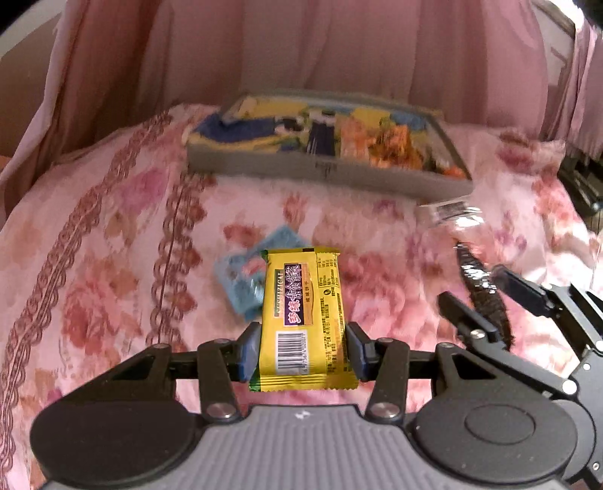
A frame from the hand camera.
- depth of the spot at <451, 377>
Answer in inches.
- 2.7 in
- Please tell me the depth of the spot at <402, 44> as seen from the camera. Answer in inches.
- 16.9 in
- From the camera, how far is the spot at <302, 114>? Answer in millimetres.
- 434 mm
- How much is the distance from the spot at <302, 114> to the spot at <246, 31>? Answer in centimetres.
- 25.3 cm
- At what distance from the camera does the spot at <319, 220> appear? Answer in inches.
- 11.4 in
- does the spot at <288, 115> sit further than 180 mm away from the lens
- Yes
